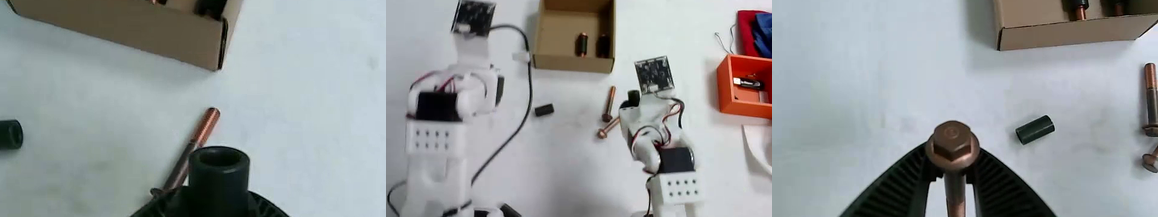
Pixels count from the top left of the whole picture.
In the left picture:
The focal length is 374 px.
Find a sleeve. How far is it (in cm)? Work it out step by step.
Pixel: (218, 205)
Edge pixels: (189, 207), (248, 209)
Apparent size = √((248 − 189)² + (209 − 207)²) = 59 px
Real size ≈ 2.0 cm
Depth = focal length × real size / apparent size = 374 × 2.0 / 59 = 12.7 cm
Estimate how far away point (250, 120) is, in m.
0.252
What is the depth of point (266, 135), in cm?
25.0
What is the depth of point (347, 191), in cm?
24.1
